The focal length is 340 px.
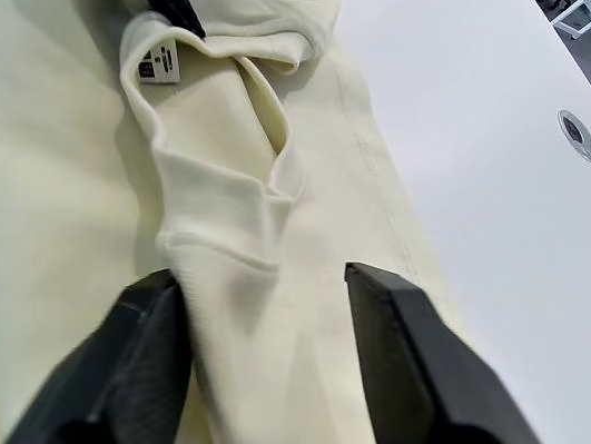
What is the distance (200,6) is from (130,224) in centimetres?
9.9

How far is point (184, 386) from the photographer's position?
76mm

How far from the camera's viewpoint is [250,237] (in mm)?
100

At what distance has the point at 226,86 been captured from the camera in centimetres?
13.9

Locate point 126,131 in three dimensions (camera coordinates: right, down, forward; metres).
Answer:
(-0.059, -0.031, 0.117)

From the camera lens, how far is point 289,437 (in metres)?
0.087

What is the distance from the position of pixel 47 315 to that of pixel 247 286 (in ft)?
0.166

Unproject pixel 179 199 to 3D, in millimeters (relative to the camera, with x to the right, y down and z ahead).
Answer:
(-33, -6, 97)

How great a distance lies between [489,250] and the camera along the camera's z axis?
0.198 m

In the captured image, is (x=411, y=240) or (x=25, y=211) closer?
(x=25, y=211)

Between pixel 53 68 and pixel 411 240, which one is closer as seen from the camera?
pixel 53 68

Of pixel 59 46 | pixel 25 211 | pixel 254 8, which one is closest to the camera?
pixel 25 211

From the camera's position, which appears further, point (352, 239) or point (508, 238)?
point (508, 238)

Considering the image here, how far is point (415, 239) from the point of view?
0.172m

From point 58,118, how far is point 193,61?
0.182 feet

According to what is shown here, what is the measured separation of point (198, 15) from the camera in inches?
5.63

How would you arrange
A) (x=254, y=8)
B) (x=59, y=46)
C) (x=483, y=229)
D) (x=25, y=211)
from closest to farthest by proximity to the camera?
(x=25, y=211)
(x=59, y=46)
(x=254, y=8)
(x=483, y=229)

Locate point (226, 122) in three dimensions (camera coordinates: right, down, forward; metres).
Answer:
(-0.027, -0.038, 0.133)

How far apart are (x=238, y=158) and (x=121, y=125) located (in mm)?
42

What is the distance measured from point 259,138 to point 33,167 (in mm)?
76

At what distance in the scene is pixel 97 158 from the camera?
0.352ft

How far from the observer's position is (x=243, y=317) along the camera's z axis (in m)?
0.092

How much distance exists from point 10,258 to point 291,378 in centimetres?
8.2
